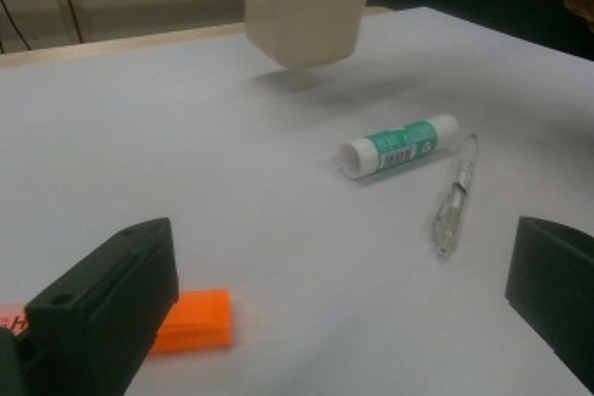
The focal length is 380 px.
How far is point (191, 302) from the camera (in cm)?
16.5
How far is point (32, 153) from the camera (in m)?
0.254
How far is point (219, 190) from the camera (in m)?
0.243
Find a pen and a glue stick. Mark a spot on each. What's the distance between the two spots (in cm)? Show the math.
Pen: at (445, 225), depth ≈ 22.7 cm
Glue stick: at (391, 148), depth ≈ 25.8 cm
Gap across the image ≈ 5.7 cm
Depth gap = 25.8 - 22.7 = 3.1 cm
Straight-line distance = sqrt(gap across the image^2 + depth gap^2) = sqrt(5.7^2 + 3.1^2) = 6.5 cm
